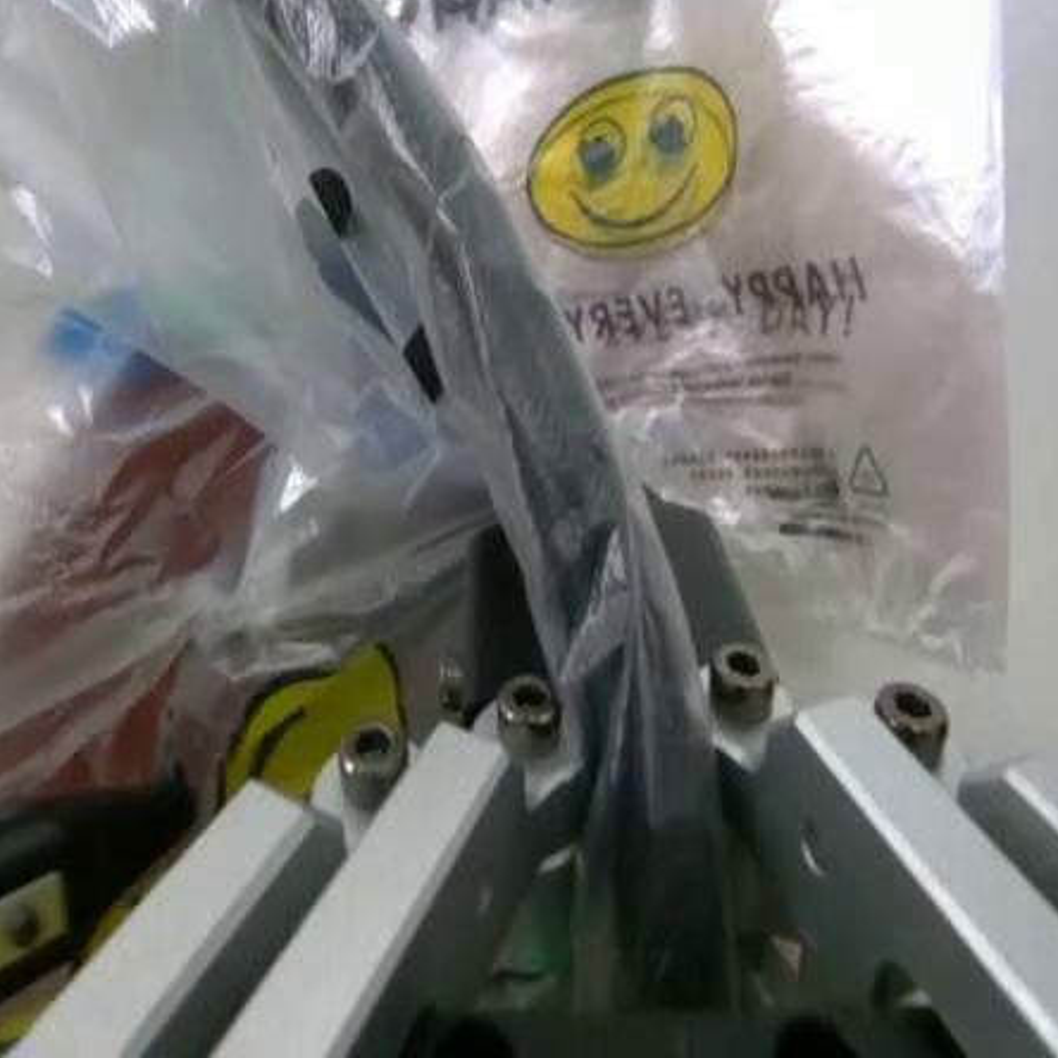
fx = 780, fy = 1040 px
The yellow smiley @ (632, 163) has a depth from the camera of 15 inches.
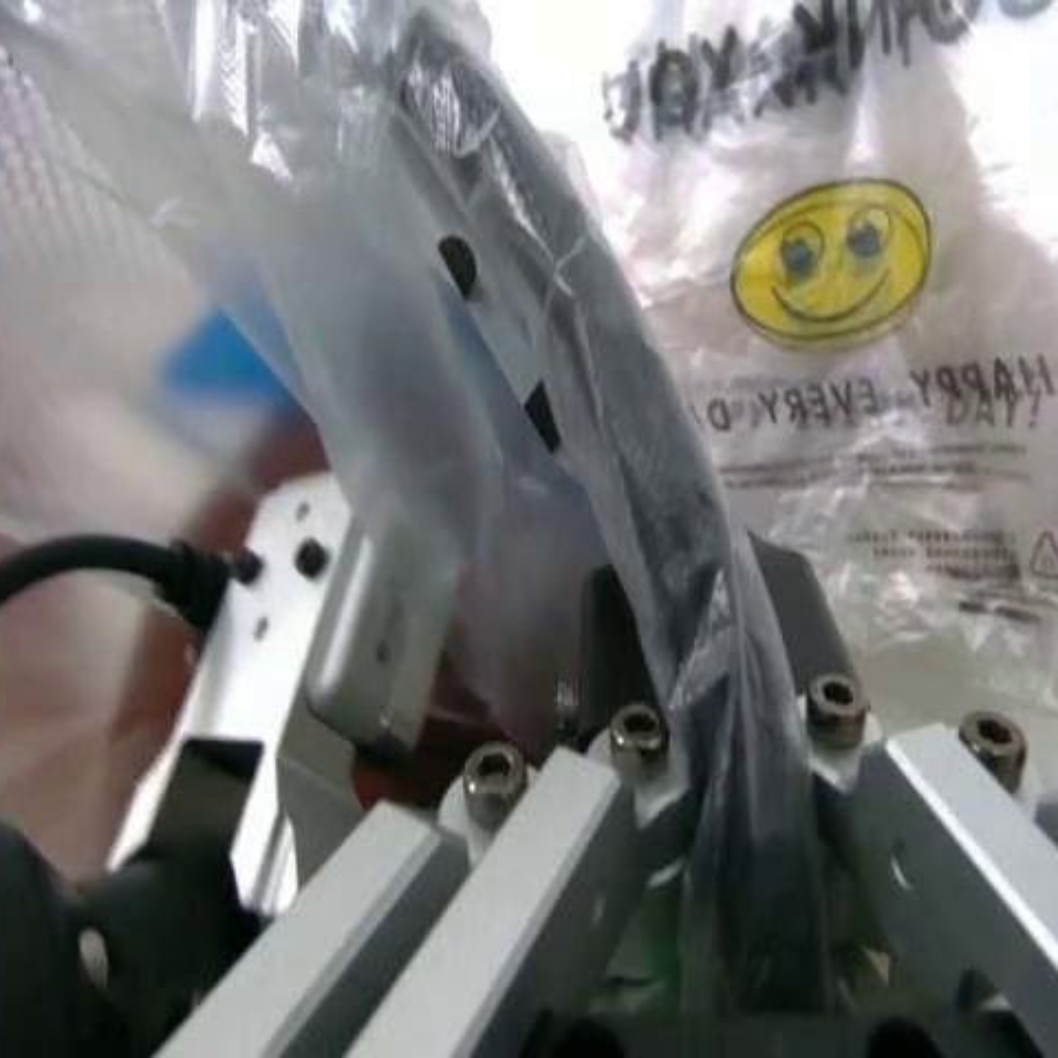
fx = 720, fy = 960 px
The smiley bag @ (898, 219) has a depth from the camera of 14 inches.
